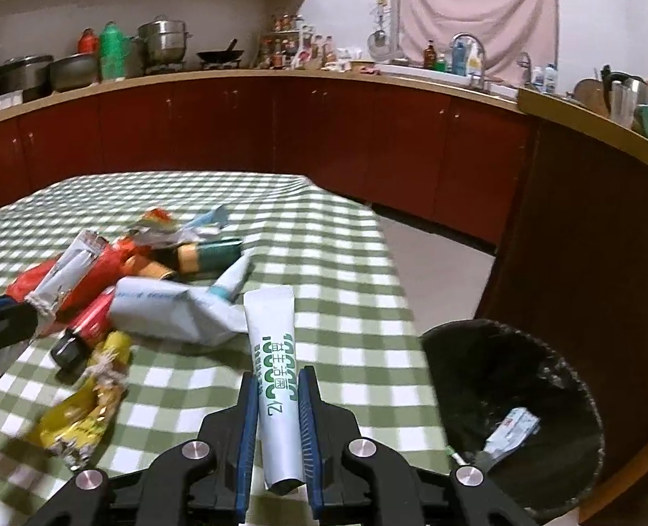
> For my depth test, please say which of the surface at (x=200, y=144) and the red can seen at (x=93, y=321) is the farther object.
The surface at (x=200, y=144).
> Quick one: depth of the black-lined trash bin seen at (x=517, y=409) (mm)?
339 mm.
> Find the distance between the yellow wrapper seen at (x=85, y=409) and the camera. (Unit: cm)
13.6 cm.
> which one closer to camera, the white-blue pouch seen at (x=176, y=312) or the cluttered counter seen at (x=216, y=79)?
The white-blue pouch.
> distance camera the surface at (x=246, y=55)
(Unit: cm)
215.3 cm.
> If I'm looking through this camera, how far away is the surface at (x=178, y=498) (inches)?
2.1 in.
